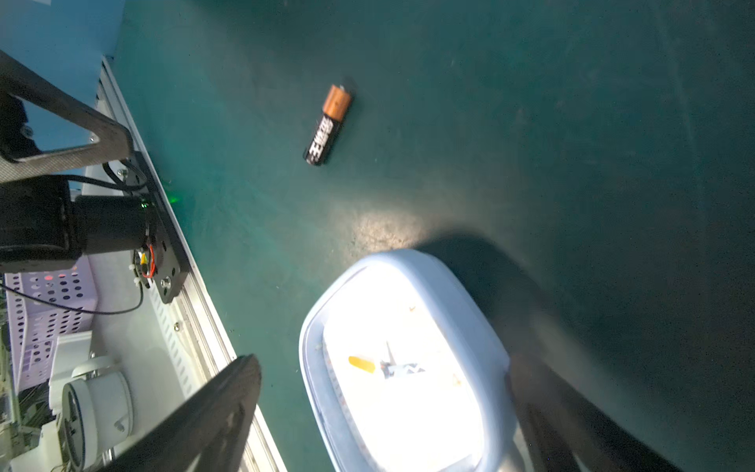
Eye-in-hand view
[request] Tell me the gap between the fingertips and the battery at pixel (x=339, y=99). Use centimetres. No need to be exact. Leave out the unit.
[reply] 14
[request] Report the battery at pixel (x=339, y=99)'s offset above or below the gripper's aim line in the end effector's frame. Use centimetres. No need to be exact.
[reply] 8 up
